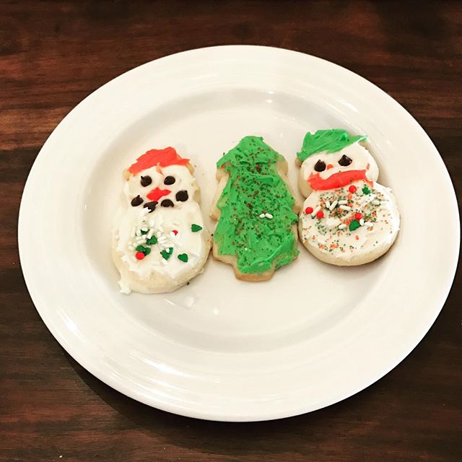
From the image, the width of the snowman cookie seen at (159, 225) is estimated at 5.3 centimetres.
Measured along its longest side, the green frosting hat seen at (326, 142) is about 4.2 centimetres.
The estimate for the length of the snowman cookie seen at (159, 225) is 8.2 centimetres.
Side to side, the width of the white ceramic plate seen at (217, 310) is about 24.5 centimetres.
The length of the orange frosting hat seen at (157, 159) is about 3.6 centimetres.
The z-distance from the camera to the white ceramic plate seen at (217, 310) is 44.2 centimetres.
